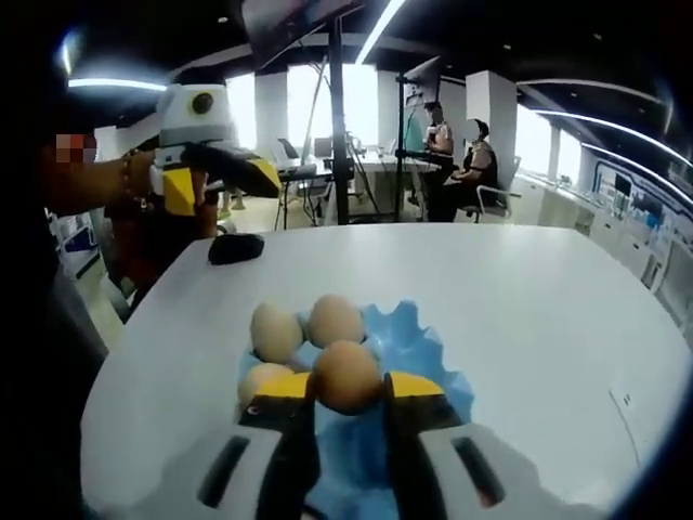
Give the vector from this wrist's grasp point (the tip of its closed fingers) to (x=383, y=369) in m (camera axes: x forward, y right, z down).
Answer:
(0.010, 0.011, 0.012)

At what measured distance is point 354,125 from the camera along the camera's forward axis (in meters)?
3.465

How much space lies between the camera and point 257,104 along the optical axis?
3.116m

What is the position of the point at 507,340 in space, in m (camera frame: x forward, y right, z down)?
(0.183, 0.160, 0.076)

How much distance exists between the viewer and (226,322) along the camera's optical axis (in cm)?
21.4

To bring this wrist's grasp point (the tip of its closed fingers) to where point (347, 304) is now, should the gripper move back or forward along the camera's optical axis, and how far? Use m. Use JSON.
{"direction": "forward", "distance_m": 0.037}

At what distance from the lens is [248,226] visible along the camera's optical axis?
249.7cm

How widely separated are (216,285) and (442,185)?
196.9cm

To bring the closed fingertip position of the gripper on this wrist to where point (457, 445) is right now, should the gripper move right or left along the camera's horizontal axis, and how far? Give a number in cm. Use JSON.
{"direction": "right", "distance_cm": 2.1}

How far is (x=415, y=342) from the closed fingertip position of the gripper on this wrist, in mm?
53

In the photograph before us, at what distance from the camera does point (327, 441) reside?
0.093 m

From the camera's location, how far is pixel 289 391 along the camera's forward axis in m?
0.084

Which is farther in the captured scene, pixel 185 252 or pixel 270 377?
pixel 185 252

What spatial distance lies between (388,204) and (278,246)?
82.97 inches

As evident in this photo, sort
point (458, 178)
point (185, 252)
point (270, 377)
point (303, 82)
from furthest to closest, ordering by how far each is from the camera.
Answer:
point (303, 82), point (458, 178), point (185, 252), point (270, 377)

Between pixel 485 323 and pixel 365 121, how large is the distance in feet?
13.733

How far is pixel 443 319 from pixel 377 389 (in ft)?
0.457

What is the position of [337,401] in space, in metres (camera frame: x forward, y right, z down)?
(0.102, -0.007, 0.069)

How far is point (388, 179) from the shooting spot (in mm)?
2087

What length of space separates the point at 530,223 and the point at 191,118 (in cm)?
317.6

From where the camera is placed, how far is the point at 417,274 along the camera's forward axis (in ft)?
0.959

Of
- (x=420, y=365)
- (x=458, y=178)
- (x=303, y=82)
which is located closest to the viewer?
(x=420, y=365)

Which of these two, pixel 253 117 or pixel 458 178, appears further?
pixel 253 117

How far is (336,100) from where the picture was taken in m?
0.473

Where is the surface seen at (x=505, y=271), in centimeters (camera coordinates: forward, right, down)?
(29.5, 24.0, 0.8)

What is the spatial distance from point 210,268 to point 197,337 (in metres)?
0.154

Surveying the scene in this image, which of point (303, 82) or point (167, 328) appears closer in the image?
point (167, 328)
